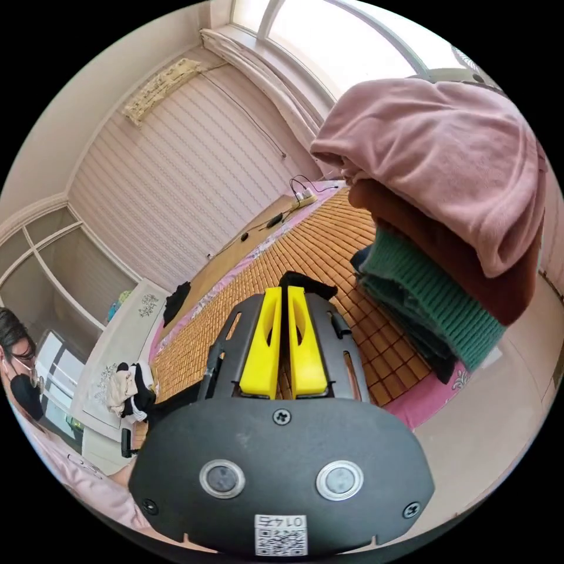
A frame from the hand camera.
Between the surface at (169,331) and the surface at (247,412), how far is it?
1.939 metres

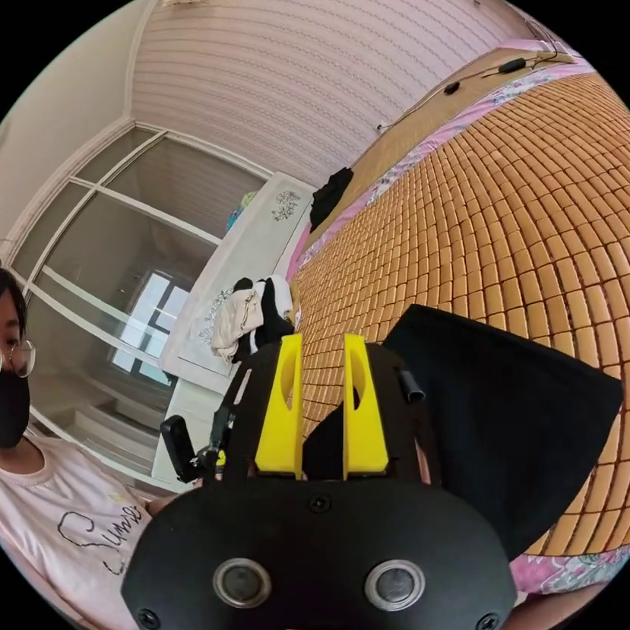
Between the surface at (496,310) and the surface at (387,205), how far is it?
0.632 metres

